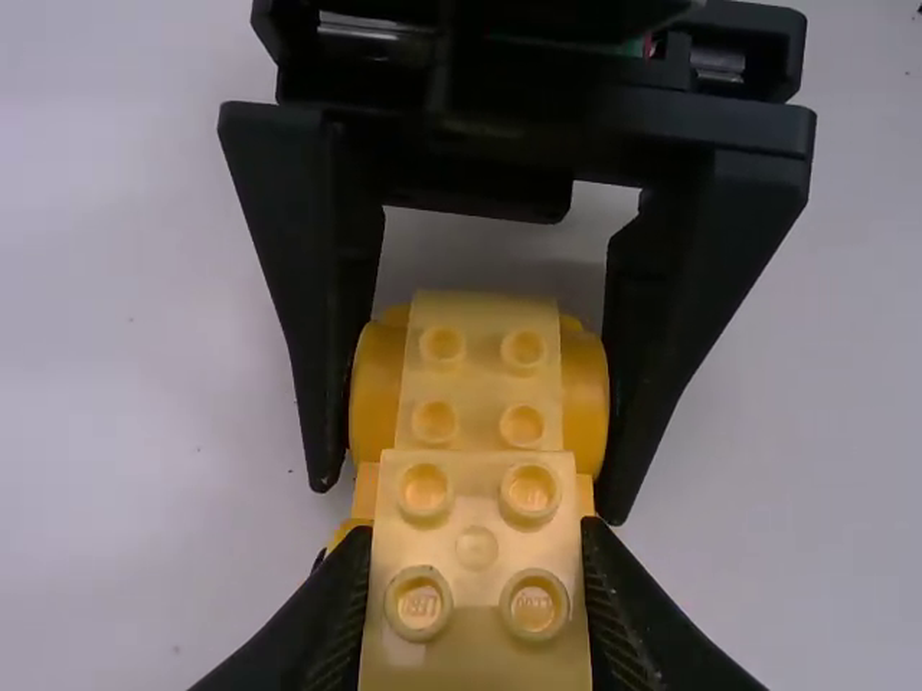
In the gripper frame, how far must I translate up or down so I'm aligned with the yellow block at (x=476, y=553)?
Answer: 1.0 cm up
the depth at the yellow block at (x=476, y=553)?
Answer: 8.2 cm
